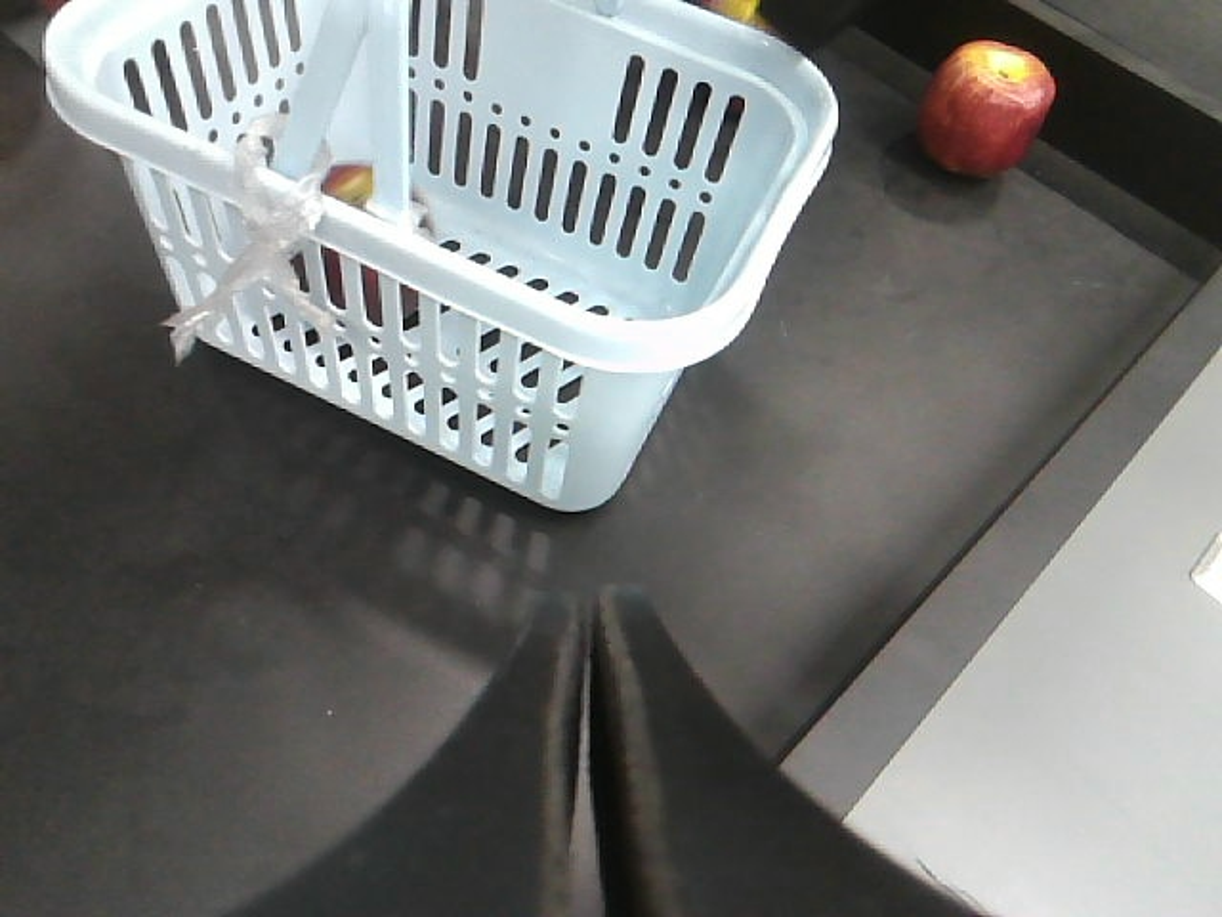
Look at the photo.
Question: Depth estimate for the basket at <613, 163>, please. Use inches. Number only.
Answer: 18.2

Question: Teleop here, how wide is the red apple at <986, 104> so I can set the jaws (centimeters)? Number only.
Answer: 7.2

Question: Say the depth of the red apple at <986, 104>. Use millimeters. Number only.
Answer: 577

